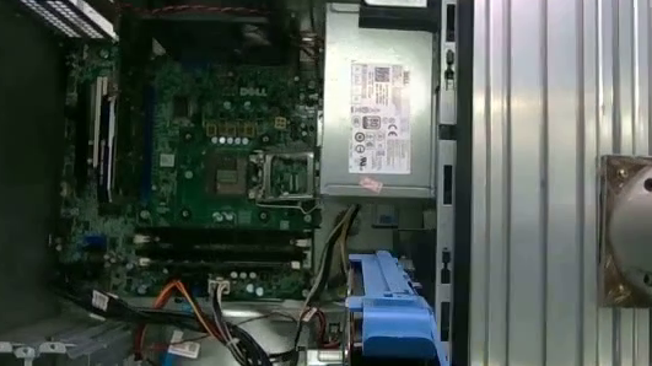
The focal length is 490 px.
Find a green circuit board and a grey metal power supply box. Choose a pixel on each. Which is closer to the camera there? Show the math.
Green circuit board: pixel (188, 144), depth ≈ 47.3 cm
Grey metal power supply box: pixel (382, 57), depth ≈ 34.2 cm
Depths: 34.2 < 47.3
Closer: grey metal power supply box
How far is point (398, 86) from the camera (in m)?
0.341
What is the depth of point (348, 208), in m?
0.487
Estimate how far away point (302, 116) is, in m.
0.480
